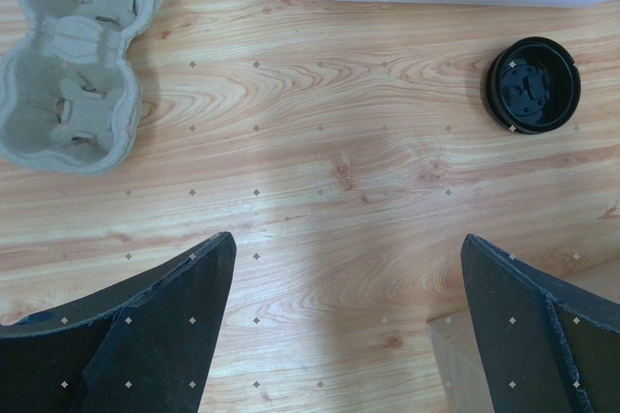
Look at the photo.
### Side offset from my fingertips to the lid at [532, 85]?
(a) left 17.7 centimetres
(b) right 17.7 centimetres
(b) right 17.7 centimetres

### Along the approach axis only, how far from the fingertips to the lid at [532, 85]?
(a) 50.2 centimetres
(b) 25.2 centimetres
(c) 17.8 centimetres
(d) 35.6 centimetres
(b) 25.2 centimetres

